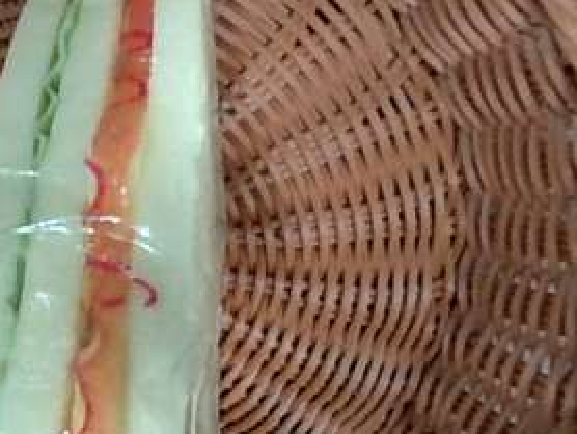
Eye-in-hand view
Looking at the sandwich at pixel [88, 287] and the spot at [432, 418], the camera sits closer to the sandwich at pixel [88, 287].
